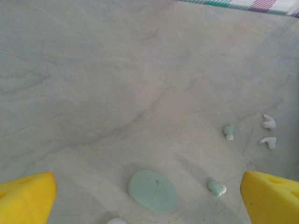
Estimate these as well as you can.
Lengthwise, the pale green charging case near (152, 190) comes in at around 62 millimeters.
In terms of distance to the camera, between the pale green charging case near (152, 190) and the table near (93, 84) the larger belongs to the table.
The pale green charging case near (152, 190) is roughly 42 millimeters across.
